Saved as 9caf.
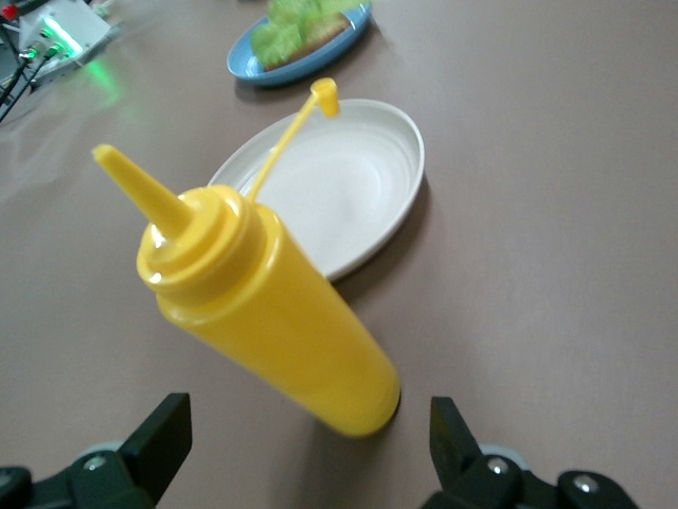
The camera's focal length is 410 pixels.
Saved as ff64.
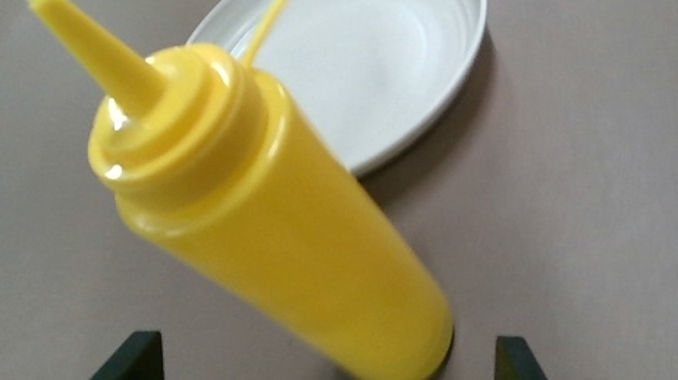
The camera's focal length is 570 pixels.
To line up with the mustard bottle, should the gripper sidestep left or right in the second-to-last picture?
Left
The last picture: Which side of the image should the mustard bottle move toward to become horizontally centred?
Right
